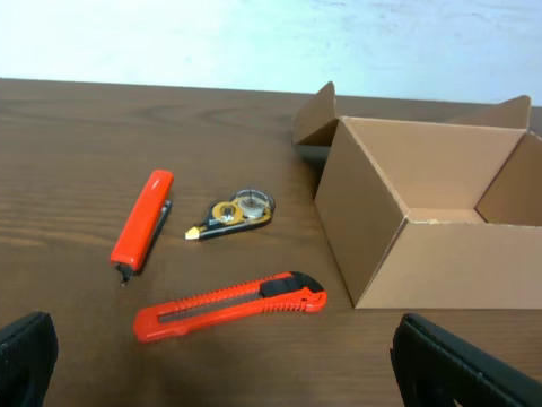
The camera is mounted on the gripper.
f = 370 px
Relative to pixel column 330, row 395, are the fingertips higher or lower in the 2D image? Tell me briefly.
The fingertips are higher in the 2D image.
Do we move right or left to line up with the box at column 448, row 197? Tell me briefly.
I'd say right.
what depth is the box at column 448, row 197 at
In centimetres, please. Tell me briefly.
The box at column 448, row 197 sits about 39.2 cm away.
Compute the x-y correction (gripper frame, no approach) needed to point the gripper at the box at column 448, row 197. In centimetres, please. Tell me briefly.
Shift 24.4 cm right and 9.4 cm down.
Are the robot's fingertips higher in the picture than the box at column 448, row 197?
No.
